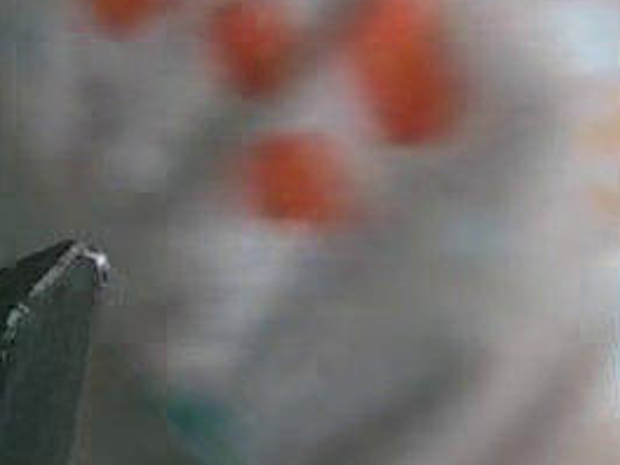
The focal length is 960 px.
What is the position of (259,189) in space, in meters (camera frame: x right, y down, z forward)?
(-0.010, -0.009, 0.189)

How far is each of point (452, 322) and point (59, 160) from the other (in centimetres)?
9.8

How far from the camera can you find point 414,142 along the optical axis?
0.177 meters

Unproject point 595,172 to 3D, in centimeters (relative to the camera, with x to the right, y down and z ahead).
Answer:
(5.2, -1.1, 17.0)

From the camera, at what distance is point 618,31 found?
17.3cm

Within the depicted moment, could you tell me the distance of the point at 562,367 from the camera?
0.548 ft

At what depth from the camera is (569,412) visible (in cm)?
16.7

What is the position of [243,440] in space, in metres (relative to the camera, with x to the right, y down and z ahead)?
(-0.013, 0.041, 0.192)

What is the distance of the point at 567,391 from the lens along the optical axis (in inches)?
6.57

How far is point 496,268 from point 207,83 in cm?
6.9

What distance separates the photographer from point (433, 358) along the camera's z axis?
17.5 centimetres

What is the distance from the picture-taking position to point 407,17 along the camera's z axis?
17.8cm

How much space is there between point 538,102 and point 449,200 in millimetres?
24

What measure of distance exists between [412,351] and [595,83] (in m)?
0.060

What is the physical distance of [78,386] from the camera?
108mm

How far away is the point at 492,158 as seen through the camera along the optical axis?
17.2 centimetres

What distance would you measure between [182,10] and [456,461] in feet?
0.338
